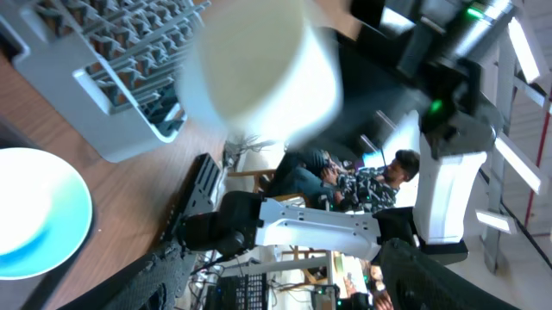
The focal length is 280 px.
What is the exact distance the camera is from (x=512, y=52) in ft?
11.020

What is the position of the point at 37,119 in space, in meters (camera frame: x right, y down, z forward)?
(-0.286, -0.043, 0.329)

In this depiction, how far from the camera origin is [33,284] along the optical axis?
0.938 ft

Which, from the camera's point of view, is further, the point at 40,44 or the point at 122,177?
the point at 122,177

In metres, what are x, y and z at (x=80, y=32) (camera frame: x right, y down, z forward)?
(-0.211, -0.132, 0.296)

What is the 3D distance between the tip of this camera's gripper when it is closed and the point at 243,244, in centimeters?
35.6

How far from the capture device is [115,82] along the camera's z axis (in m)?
0.329

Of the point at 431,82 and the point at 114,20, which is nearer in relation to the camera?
the point at 431,82

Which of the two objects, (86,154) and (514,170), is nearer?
(86,154)

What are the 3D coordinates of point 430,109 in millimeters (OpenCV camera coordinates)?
(151, -45, 276)

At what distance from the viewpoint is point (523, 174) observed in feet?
10.849

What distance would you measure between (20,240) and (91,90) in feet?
0.589

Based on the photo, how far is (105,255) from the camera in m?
0.368

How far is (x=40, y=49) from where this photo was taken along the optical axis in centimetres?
30.6

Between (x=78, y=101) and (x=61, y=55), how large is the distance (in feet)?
0.186

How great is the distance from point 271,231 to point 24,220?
11.63 inches

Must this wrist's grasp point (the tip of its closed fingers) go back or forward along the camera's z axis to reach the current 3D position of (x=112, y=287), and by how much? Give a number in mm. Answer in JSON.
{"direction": "back", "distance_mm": 30}

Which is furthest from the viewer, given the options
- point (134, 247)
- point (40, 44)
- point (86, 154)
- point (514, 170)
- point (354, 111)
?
point (514, 170)

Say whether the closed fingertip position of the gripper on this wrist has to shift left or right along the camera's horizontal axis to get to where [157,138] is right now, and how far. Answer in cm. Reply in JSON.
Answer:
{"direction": "left", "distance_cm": 16.2}

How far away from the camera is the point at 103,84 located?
1.102ft

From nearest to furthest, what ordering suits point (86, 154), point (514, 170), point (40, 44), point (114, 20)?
point (40, 44) → point (86, 154) → point (114, 20) → point (514, 170)

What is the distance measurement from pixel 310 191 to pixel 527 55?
10.303ft

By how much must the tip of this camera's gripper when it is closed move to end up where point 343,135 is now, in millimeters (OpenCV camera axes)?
(46, -48, 100)

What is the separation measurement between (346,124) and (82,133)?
360 mm

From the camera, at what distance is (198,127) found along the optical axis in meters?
0.662

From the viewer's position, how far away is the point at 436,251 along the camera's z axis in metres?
0.406

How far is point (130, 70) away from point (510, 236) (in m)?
5.312
